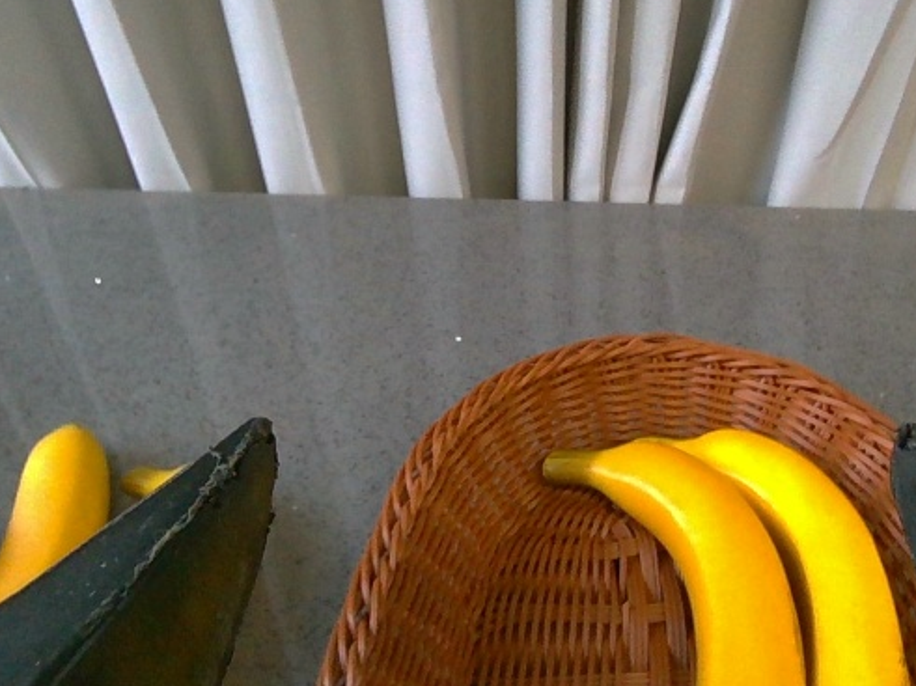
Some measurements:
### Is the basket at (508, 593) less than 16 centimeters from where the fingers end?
No.

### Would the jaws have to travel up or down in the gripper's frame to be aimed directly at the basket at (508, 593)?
Down.

